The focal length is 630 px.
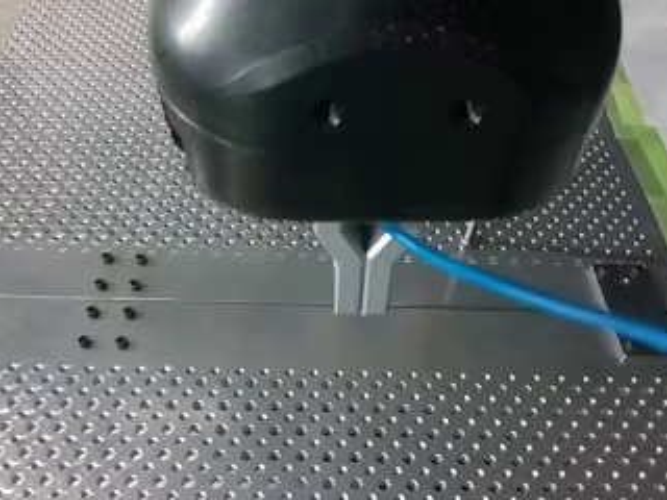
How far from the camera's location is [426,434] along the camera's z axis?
480 millimetres

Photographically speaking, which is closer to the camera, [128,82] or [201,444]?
[201,444]

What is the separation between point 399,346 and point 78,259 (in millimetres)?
300

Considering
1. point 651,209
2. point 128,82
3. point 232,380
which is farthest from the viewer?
point 128,82

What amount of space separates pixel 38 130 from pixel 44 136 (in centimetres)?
1.3

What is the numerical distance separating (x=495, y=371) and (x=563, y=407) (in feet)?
0.189

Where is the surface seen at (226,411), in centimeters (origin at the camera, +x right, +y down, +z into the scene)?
(-8.3, 12.5, 48.2)

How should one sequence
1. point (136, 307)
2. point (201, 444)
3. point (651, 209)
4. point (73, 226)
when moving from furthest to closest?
point (651, 209)
point (73, 226)
point (136, 307)
point (201, 444)

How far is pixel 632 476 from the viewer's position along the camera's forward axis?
46.8 cm

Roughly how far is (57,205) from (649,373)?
555mm

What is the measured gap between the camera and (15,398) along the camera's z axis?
0.479 m

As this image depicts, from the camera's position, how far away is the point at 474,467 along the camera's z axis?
18.29 inches

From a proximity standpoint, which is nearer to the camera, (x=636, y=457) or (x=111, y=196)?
(x=636, y=457)

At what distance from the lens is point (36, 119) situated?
699 millimetres

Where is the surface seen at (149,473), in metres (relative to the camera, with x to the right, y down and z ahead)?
(-0.132, 0.161, 0.447)

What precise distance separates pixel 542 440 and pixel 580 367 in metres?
0.079

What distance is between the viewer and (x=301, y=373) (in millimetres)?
507

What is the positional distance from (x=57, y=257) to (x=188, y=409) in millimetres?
204

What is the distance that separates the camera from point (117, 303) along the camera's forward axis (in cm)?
54.3

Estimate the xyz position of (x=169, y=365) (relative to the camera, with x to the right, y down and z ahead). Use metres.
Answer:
(-0.132, 0.093, 0.505)

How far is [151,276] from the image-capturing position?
565mm

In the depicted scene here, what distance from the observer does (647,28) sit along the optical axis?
904 mm
